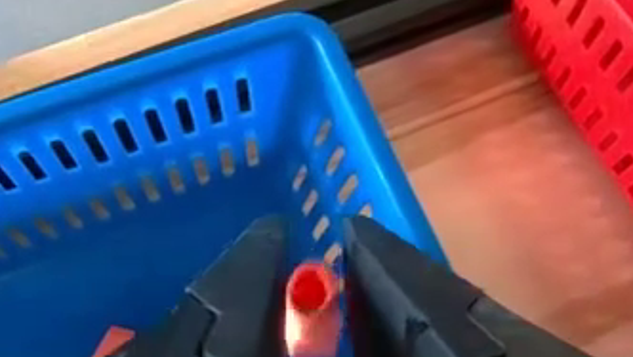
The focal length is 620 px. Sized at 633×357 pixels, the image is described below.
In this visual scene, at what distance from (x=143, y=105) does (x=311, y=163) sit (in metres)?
0.043

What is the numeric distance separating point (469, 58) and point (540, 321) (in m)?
0.081

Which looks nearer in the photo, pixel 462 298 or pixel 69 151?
pixel 462 298

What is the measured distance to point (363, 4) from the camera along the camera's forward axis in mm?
186

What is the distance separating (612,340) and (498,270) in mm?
33

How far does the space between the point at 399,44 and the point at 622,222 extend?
0.268 ft

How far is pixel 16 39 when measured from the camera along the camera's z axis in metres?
1.107

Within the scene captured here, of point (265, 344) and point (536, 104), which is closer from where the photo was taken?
point (265, 344)

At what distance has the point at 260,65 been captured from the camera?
0.135 m

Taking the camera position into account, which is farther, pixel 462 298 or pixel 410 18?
pixel 410 18

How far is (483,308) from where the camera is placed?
7.4 centimetres

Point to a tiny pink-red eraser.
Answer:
[309, 289]

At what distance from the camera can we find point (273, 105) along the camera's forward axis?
0.149 metres

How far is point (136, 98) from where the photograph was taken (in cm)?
12.7

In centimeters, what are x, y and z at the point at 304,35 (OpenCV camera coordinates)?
(-0.3, -3.0, 13.0)

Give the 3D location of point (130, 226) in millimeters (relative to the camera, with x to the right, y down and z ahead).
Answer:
(-51, 13, 166)

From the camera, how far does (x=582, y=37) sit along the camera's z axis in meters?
0.159

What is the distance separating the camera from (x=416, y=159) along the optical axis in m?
0.184
